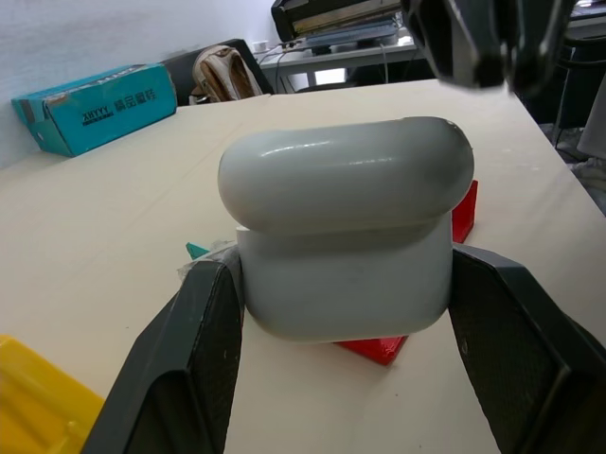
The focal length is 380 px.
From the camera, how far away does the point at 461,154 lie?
72 mm

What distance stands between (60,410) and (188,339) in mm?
117

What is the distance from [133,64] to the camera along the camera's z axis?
850 mm

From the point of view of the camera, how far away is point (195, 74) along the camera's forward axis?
3.256ft

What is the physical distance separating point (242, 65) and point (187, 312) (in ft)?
3.66

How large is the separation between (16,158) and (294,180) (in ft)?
2.58

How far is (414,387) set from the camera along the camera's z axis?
0.580ft

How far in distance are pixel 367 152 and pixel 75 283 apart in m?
0.30

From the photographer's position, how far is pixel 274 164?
7.2cm

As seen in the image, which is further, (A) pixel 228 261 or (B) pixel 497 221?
(B) pixel 497 221

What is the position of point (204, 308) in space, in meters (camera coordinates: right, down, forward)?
(-0.017, 0.014, 0.067)

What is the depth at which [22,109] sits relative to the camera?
0.66m

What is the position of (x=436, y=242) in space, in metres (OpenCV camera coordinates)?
(0.030, 0.003, 0.083)

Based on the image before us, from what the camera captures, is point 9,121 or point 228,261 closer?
point 228,261

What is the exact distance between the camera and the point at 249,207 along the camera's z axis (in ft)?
0.25

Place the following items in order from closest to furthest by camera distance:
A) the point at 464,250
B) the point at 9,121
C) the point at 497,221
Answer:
1. the point at 464,250
2. the point at 497,221
3. the point at 9,121

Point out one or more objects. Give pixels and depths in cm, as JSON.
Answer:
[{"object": "white case", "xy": [346, 227], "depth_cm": 7.7}]

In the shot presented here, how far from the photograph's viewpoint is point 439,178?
0.234 ft
